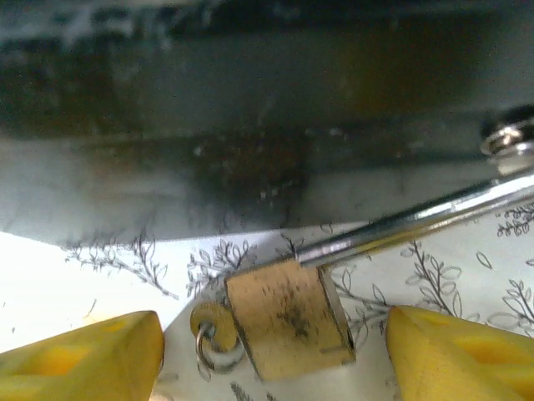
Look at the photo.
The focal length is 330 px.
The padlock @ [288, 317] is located 11mm from the end effector's fingertips.
